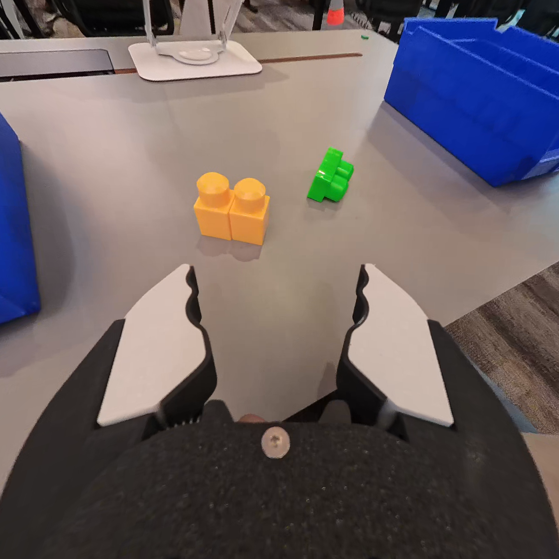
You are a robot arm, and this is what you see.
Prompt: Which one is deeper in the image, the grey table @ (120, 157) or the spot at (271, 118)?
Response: spot at (271, 118)

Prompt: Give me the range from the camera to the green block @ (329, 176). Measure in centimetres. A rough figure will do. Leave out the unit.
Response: 26

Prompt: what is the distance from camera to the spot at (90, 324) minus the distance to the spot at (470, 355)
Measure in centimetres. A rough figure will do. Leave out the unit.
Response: -78

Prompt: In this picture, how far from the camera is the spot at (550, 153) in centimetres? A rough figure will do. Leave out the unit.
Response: 28

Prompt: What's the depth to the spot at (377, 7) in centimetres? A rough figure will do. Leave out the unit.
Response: 202

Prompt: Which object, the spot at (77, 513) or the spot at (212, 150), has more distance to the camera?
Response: spot at (212, 150)

